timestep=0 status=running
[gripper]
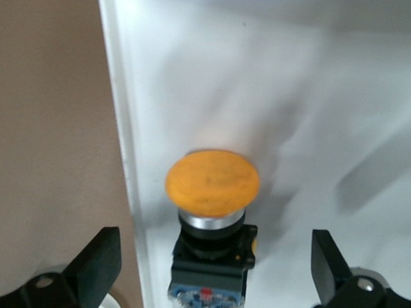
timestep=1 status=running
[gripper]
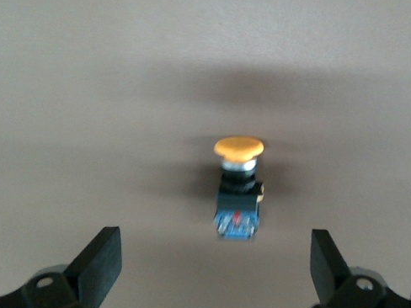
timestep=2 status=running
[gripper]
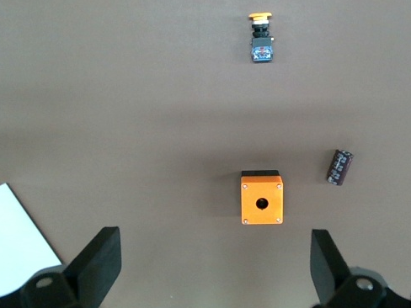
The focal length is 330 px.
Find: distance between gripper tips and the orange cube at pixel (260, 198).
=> 41.2 centimetres from the fingertips.
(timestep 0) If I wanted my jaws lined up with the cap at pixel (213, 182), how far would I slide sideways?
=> For the cap at pixel (213, 182): 0.2 centimetres left.
